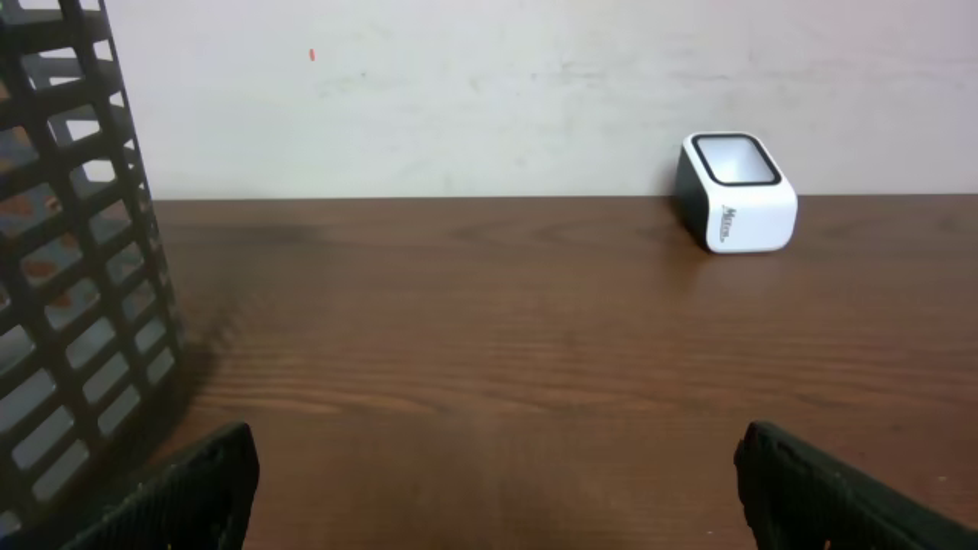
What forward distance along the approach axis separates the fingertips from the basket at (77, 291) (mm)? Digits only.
126

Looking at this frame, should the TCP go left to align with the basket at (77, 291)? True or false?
True.

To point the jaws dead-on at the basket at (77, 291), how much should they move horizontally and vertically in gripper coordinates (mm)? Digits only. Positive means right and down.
(-189, 33)

